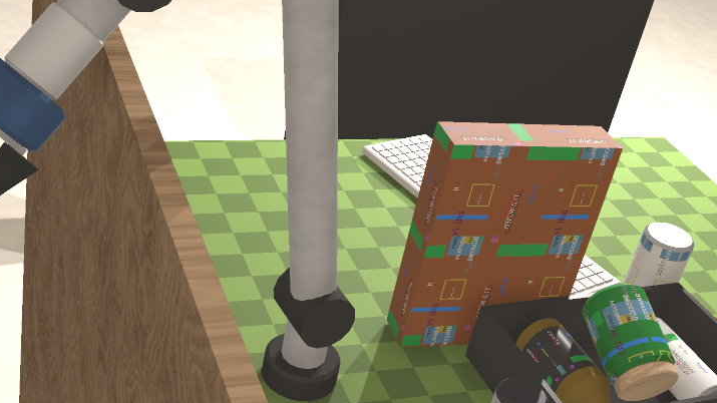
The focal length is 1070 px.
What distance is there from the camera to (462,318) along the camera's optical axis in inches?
51.00

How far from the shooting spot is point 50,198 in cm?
131.2

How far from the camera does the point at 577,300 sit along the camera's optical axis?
1.321 meters

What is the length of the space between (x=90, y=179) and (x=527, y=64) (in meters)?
1.961

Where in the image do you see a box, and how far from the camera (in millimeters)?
[497, 223], 1228 millimeters

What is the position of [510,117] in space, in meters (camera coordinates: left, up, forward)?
(-0.409, 0.225, 2.893)

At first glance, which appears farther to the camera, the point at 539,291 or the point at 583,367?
the point at 539,291

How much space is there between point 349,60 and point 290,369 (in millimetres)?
1542

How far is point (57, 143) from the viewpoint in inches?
48.56

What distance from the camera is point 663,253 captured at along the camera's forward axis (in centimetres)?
138.0

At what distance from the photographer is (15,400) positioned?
2.042 metres

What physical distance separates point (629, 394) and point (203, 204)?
623 mm

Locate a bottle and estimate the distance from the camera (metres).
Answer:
(566, 368), 1.221 metres

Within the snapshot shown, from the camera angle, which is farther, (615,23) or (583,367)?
(615,23)

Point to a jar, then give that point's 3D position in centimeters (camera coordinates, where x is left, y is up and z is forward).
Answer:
(630,342), at (-30.3, -15.7, 120.4)

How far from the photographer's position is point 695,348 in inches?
53.77

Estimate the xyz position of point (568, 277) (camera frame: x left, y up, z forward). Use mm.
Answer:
(-254, -92, 1308)

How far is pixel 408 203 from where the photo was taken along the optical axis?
159.3cm

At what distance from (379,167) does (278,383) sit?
22.29 inches

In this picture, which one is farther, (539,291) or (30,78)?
(539,291)
